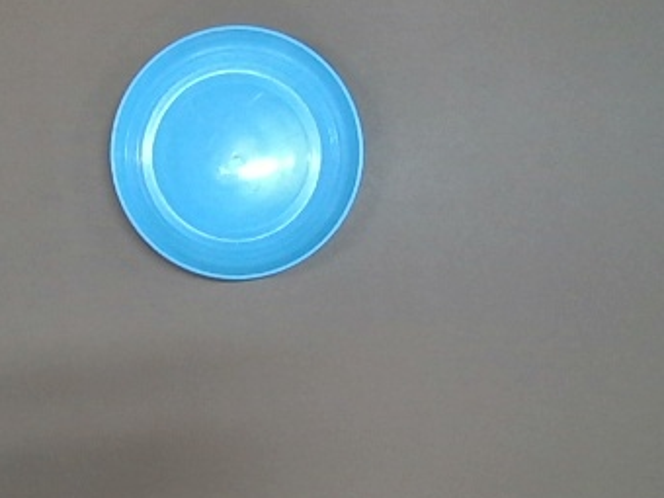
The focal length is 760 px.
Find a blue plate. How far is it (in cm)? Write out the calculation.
Pixel: (239, 131)
Endpoints: (147, 241), (326, 63)
Apparent span = sqrt((326 - 147)^2 + (241 - 63)^2) = 252 px
Actual span ≈ 19.7 cm
Distance from the camera = focal length * actual span / apparent span = 760 * 19.7 / 252 = 59.4 cm
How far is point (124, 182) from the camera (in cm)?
59.8
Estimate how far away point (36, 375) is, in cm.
62.8
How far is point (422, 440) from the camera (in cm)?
61.9
